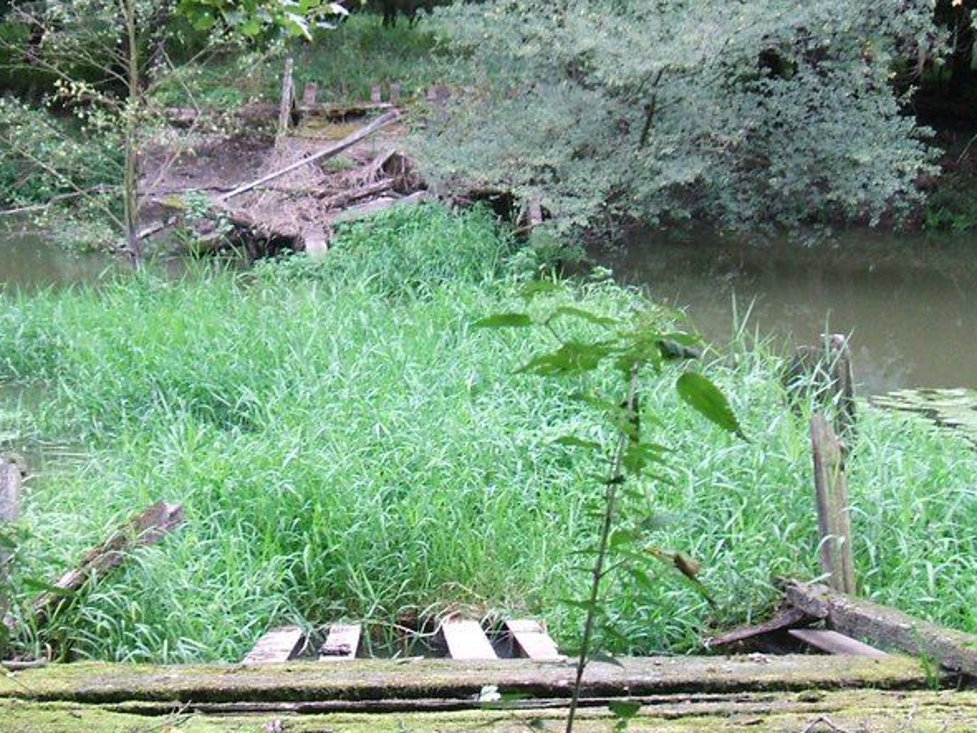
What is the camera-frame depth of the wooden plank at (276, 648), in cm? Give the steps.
Opposite edges: (241, 662), (303, 630)
Actual size parallel to the image plane ~ 23.6 cm
Size in pixels = sqrt((303 - 241)**2 + (662 - 630)**2) = 70 px
Focal length ~ 1420 px
Depth = focal length * actual size / size in pixels = 1420 * 23.6 / 70 = 478.7 cm
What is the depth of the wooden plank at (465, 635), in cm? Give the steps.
Opposite edges: (440, 622), (498, 657)
Actual size parallel to the image plane ~ 24.2 cm
Size in pixels = sqrt((498 - 440)**2 + (657 - 622)**2) = 68 px
Depth = focal length * actual size / size in pixels = 1420 * 24.2 / 68 = 505.4 cm
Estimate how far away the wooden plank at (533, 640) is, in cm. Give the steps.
Opposite edges: (506, 620), (561, 657)
Actual size parallel to the image plane ~ 22.7 cm
Size in pixels = sqrt((561 - 506)**2 + (657 - 620)**2) = 66 px
Depth = focal length * actual size / size in pixels = 1420 * 22.7 / 66 = 488.4 cm
